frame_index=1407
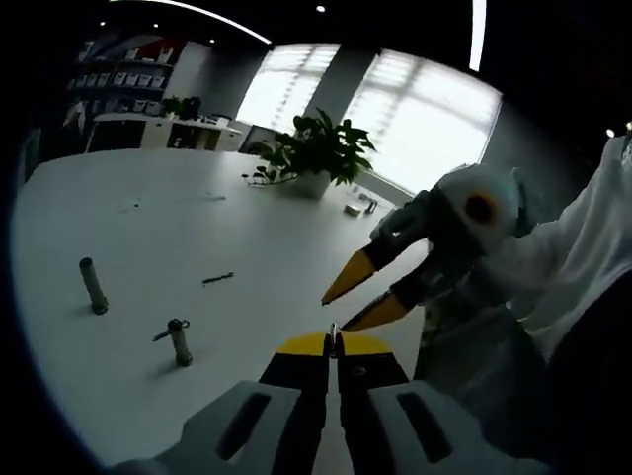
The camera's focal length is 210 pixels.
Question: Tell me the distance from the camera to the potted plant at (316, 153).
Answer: Somewhere near 75.1 centimetres.

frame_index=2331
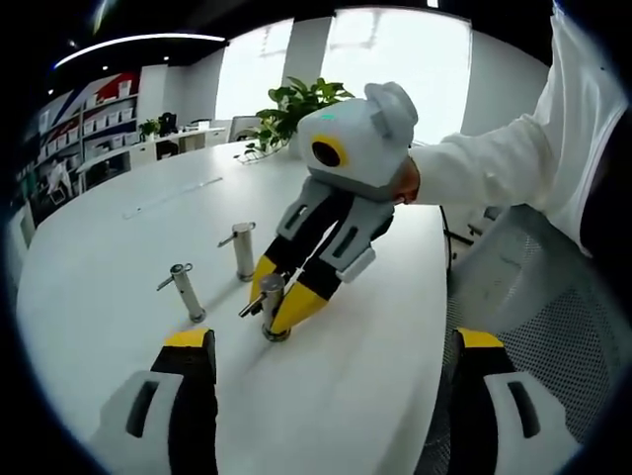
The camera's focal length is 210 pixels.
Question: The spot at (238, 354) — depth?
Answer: I'd say 15.0 centimetres.

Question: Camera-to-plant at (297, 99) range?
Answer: 70.0 centimetres from the camera.

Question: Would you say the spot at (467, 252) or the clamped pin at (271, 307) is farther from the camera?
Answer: the spot at (467, 252)

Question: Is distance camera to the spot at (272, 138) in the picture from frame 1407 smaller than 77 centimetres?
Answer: No.

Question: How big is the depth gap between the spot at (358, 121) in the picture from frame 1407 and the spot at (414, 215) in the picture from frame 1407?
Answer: Estimated 218.2 centimetres.

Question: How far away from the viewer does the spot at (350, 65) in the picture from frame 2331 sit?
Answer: I'd estimate 187.5 centimetres.

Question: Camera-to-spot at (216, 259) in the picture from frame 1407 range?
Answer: Maybe 30.5 centimetres.

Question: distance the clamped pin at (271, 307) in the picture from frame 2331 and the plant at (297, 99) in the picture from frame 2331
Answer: Close to 83.9 centimetres.

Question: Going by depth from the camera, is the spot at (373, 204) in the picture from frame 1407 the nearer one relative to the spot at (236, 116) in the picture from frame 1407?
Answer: Yes.

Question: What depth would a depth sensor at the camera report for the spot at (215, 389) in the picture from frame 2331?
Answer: Somewhere near 11.6 centimetres.

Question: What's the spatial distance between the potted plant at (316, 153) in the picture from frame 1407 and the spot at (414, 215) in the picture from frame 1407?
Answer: 67.6 centimetres

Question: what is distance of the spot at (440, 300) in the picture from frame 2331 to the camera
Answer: About 24.0 centimetres from the camera.

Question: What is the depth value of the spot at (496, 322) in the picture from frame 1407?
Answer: Maybe 21.7 centimetres.

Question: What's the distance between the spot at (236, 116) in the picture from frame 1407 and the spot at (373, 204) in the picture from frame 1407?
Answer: It's about 379.3 centimetres.

